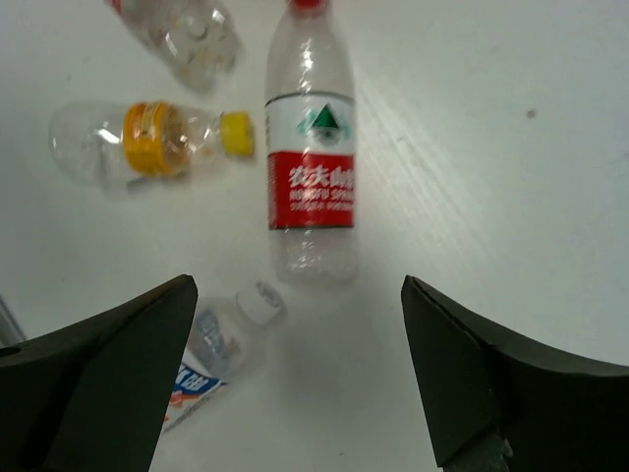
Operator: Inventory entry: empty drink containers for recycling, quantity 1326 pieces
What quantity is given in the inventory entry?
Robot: 1326 pieces
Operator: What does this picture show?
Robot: Several clear plastic bottles lie on a white surface, with two dark gripper fingers reaching in from the bottom corners.
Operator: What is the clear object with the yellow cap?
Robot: It is a plastic bottle with a yellow label.
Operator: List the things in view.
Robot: Four plastic bottles, two dark gripper fingers, a white surface
Operator: What is the Euclidean distance between the red-label bottle at pixel x=311, y=167 and point x=322, y=451? Give it in centimeters.
Robot: approx. 24.0cm
